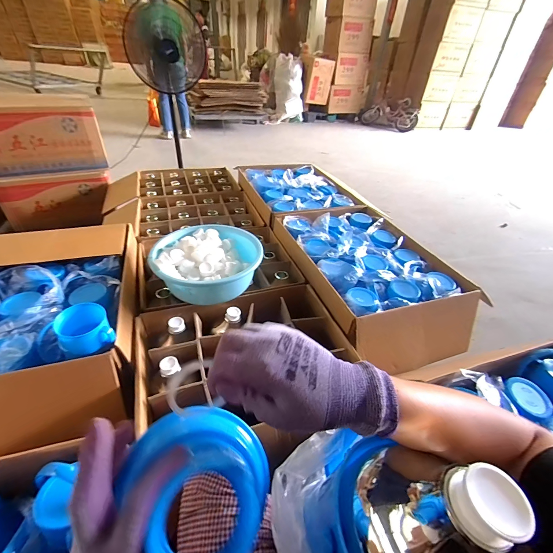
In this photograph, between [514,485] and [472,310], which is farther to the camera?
[472,310]

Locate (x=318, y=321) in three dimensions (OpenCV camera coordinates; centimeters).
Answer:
(14.0, 15.0, 95.0)

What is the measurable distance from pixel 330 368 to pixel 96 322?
694mm

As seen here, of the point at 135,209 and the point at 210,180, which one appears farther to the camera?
the point at 210,180

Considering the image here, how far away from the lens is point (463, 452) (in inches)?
10.61

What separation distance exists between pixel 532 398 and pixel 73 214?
2422mm

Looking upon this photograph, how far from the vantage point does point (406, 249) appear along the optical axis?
1195 millimetres

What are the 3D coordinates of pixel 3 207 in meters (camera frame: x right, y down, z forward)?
(-1.619, -0.408, 1.704)

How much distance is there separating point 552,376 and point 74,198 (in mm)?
2460

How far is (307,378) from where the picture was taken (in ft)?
0.789

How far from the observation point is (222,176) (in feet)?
6.600

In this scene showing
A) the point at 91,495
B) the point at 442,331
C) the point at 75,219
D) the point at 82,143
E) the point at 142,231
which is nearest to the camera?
the point at 91,495

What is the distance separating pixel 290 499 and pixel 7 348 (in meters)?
0.757

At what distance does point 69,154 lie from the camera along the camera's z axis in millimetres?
1738

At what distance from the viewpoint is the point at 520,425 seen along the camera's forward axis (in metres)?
0.296

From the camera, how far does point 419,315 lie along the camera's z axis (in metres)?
0.926

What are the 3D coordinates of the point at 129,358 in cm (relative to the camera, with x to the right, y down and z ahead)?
(-39.6, 22.1, 77.2)

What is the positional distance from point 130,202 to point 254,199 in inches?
27.26

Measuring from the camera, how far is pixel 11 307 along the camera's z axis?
0.830 m

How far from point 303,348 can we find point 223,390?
81 mm

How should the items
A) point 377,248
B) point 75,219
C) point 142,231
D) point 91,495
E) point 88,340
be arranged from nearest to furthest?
1. point 91,495
2. point 88,340
3. point 377,248
4. point 142,231
5. point 75,219

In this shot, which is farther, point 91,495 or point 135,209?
point 135,209

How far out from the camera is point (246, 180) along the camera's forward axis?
1693mm
